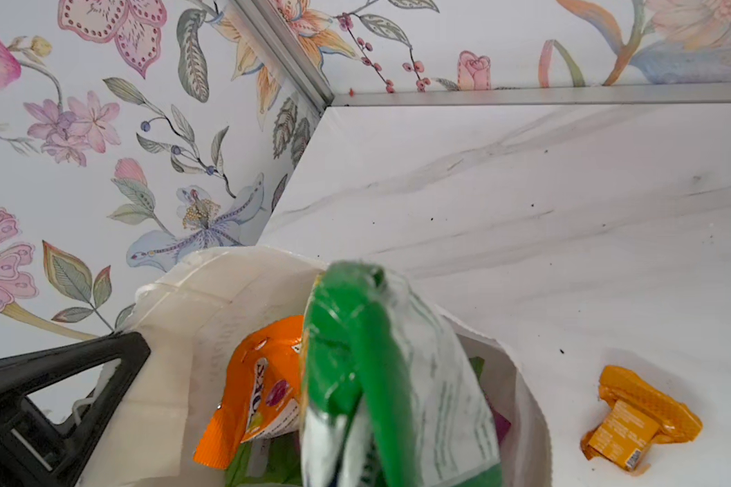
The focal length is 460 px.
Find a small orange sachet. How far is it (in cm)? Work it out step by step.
Location: (648, 418)
Endpoints: (630, 471), (655, 389)
Apparent size = sqrt((655 - 630)^2 + (471 - 389)^2) = 86 px
Real size: about 5.9 cm
Depth = focal length * real size / apparent size = 460 * 5.9 / 86 = 31.6 cm
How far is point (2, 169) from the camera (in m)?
0.495
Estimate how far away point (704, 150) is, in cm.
41.1
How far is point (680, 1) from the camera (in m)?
0.404
